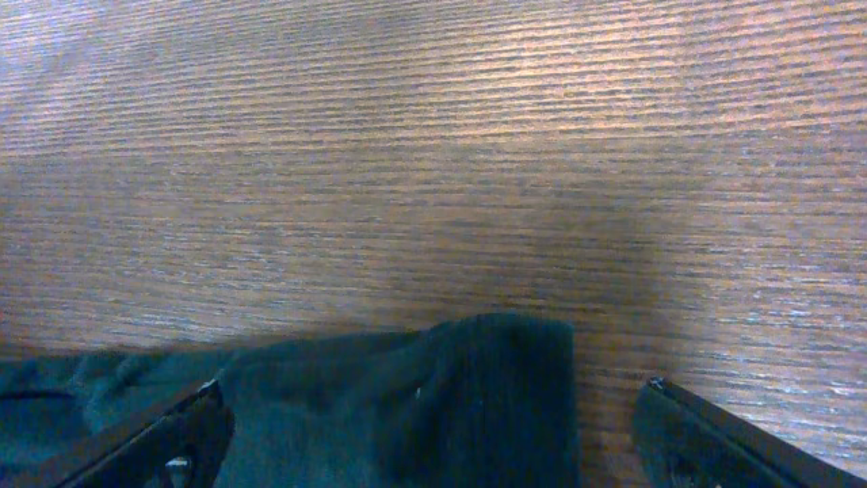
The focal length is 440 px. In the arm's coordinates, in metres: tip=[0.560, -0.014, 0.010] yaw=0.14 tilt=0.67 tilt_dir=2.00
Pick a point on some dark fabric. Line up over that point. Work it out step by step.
Dark fabric: pixel (435, 407)
Going straight down, the gripper lands at: (442, 395)
Offset right in the picture ≈ -0.002 m
Offset up in the picture ≈ -0.004 m
Picture right, in the arm's axes = (cos(yaw), sin(yaw)) = (cos(0.14), sin(0.14)) = (0.990, 0.140)
Picture up, in the arm's axes = (-sin(yaw), cos(yaw)) = (-0.140, 0.990)
Move = offset right * picture right + offset up * picture up = -0.002 * (0.990, 0.140) + (-0.004) * (-0.140, 0.990) = (-0.001, -0.004) m
Target = tip + move = (0.560, -0.014) + (-0.001, -0.004) = (0.559, -0.018) m
Distance to move = sqrt((-0.001)^2 + (-0.004)^2) = 0.004 m
Lined up already (within 0.02 m)? 0.004 < 0.02, so yes
